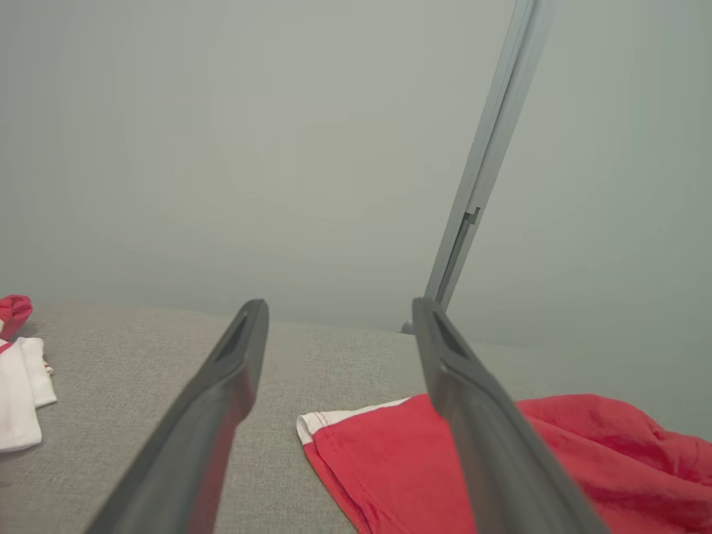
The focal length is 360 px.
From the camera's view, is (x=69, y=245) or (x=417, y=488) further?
(x=69, y=245)

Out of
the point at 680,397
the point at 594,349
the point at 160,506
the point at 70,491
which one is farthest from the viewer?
the point at 594,349

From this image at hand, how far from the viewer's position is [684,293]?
0.842 metres

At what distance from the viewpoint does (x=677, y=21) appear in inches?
24.35

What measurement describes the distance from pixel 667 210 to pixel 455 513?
84.4 centimetres

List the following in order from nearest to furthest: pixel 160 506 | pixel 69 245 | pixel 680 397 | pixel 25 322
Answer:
pixel 160 506 → pixel 25 322 → pixel 680 397 → pixel 69 245

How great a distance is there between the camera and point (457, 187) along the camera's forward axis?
68.8 centimetres

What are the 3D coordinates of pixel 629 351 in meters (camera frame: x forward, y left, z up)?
(0.893, -0.683, -0.212)

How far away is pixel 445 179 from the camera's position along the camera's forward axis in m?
0.678

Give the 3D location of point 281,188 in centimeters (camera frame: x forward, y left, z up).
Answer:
(64.3, 13.0, 13.8)

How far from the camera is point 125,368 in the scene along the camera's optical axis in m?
0.314

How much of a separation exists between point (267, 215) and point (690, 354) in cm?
111.3

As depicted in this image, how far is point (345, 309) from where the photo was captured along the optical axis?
0.753m

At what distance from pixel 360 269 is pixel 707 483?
1.833 feet

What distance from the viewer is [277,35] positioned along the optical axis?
1.831ft

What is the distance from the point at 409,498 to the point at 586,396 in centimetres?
18.3

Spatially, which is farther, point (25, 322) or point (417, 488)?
point (25, 322)

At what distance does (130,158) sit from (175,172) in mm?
71

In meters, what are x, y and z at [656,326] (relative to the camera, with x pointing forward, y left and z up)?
(0.874, -0.735, -0.146)

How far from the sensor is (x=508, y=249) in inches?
29.86

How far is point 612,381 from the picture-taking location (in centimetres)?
47.5

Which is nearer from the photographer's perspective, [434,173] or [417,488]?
[417,488]

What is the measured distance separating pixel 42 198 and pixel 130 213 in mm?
142
